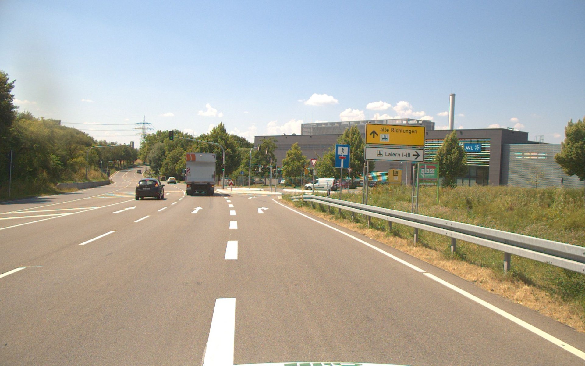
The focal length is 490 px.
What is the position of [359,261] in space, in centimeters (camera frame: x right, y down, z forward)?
(119, 149, 940)

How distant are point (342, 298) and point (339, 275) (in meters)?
1.52

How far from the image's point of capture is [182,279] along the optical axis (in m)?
7.67

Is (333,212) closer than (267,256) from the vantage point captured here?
No

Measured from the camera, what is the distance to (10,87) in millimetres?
37476

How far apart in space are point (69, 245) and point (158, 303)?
20.1ft

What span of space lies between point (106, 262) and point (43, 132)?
137 ft

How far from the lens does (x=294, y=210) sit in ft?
80.9

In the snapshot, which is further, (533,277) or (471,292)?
(533,277)

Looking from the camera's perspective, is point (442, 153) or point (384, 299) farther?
point (442, 153)

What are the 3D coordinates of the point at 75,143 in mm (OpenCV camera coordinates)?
(-34169, -5376, 75703)

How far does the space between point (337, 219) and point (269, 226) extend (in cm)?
344

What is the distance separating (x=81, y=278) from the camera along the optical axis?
757 cm

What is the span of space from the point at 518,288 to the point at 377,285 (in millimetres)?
1970

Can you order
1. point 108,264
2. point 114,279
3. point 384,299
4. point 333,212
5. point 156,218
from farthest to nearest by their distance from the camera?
point 333,212
point 156,218
point 108,264
point 114,279
point 384,299

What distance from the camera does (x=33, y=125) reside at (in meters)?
47.6

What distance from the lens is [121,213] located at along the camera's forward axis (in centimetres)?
2210

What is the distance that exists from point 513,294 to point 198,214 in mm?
16387

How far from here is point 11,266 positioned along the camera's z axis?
8611 millimetres

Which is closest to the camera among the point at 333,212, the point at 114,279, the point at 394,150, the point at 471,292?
the point at 471,292

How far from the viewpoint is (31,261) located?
9.19 metres

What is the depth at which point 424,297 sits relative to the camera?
6.51 m

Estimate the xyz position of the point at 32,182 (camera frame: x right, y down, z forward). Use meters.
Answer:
(-25.37, 0.20, 47.06)
